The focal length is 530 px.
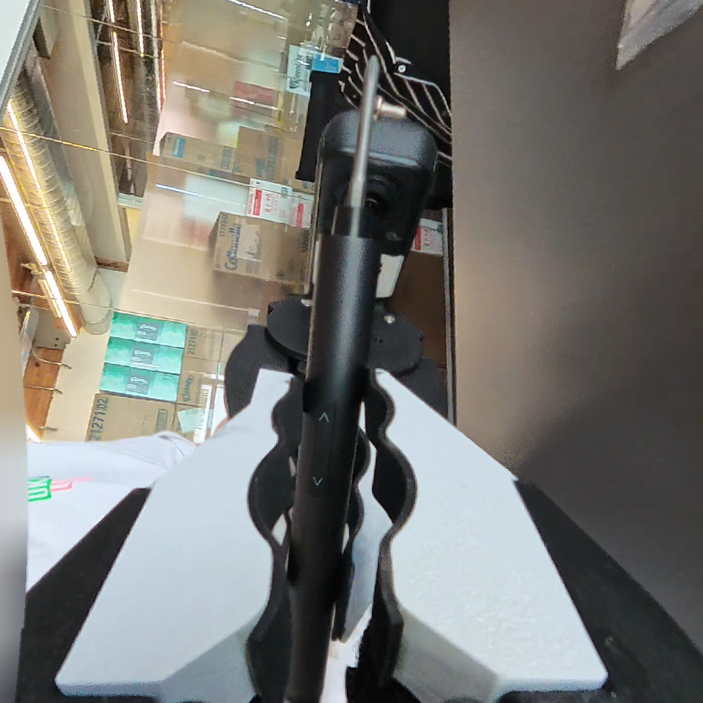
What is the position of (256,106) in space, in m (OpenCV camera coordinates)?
(-0.579, -1.394, 3.293)

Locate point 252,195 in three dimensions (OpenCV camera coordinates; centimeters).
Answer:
(-56.1, -82.1, 300.6)

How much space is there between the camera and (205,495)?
0.291 ft

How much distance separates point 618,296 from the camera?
198mm

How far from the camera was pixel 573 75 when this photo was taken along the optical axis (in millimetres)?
260

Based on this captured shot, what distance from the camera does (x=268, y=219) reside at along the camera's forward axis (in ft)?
9.74

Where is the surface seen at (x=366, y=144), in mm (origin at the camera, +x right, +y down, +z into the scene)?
(3, -54, 152)

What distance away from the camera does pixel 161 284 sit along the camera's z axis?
8.548 feet

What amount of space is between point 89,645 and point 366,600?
0.10 metres

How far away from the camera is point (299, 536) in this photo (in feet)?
0.47

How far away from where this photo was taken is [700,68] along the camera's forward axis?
18.6cm

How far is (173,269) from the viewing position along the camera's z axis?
105.03 inches

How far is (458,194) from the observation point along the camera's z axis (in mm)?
364

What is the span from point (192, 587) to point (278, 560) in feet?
0.04
